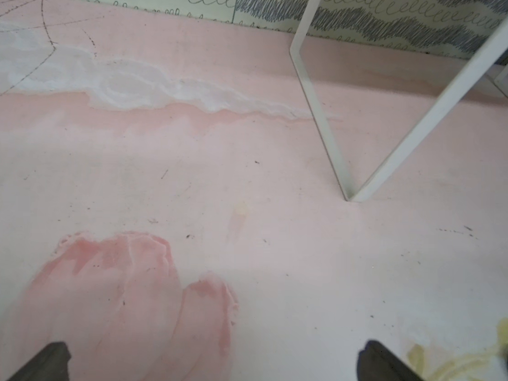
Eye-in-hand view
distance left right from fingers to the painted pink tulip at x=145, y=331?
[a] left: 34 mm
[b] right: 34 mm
[a]

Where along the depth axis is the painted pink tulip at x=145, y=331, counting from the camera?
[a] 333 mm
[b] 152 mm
[b]

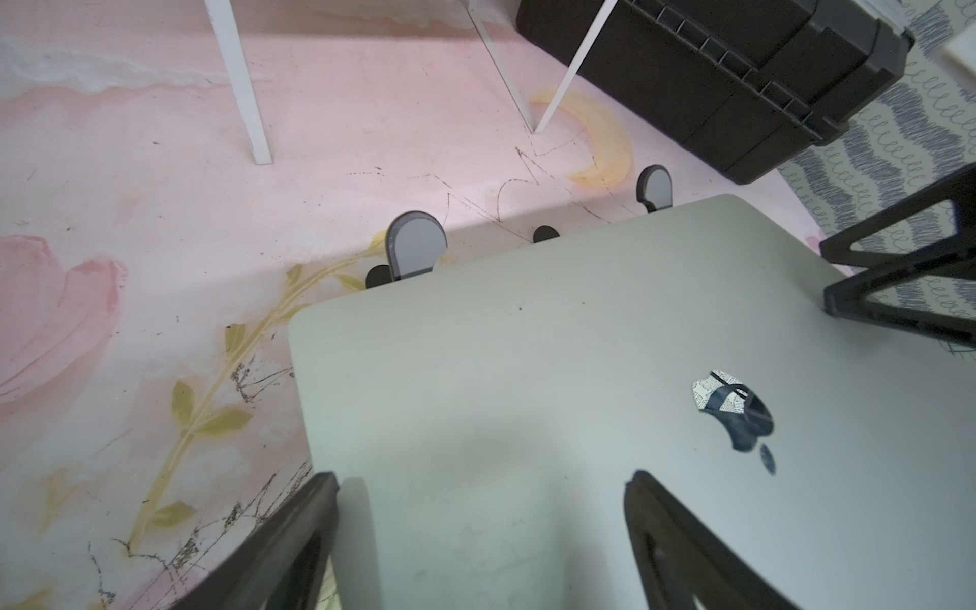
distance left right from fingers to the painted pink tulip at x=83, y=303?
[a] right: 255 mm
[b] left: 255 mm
[b]

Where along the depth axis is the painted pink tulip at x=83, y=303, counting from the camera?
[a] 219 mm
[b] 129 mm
[a]

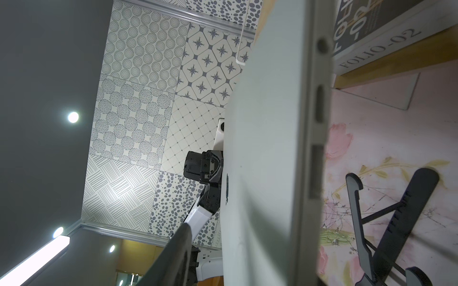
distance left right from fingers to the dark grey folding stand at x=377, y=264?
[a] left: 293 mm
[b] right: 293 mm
[b]

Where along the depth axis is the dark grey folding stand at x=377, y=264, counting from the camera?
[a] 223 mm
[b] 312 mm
[b]

